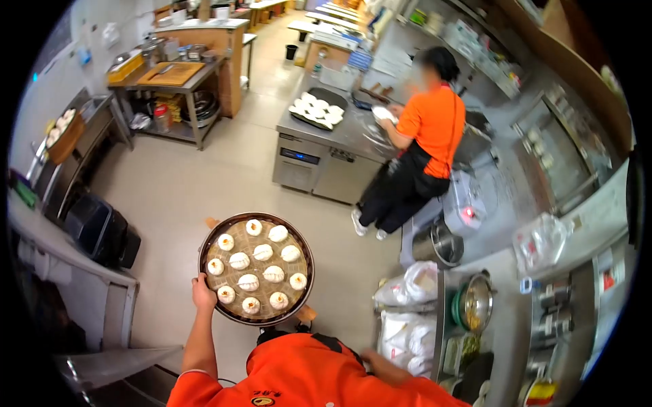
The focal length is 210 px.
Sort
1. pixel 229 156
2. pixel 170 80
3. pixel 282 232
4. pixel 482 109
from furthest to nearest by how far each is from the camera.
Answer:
pixel 229 156, pixel 482 109, pixel 170 80, pixel 282 232

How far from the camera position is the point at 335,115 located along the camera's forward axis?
4.162ft

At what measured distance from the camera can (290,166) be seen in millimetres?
1458

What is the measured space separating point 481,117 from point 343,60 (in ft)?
4.462

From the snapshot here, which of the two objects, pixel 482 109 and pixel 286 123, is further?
pixel 482 109

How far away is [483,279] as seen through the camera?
84.0 centimetres

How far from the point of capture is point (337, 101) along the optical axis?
135.8 cm

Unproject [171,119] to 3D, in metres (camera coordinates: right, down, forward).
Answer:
(-1.561, -0.793, 1.599)

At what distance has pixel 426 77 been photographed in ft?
3.156

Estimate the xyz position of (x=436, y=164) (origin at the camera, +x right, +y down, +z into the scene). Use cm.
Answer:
(60.4, -18.0, 100.6)

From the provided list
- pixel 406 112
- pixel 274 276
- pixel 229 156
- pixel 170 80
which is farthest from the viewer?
pixel 229 156

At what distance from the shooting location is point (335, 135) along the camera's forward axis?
1209 mm

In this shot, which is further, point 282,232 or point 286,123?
point 286,123

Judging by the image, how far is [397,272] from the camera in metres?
1.719

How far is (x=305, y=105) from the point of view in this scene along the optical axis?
1259 mm

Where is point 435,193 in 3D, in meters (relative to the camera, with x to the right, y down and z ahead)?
(0.652, -0.027, 1.110)

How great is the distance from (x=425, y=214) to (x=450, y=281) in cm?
68.9

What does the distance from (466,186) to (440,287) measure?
784 mm

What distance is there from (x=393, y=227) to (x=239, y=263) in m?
1.395

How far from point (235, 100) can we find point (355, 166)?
158.3cm

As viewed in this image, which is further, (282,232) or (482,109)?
(482,109)

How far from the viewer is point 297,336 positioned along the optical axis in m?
0.568

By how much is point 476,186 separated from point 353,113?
1.097 m
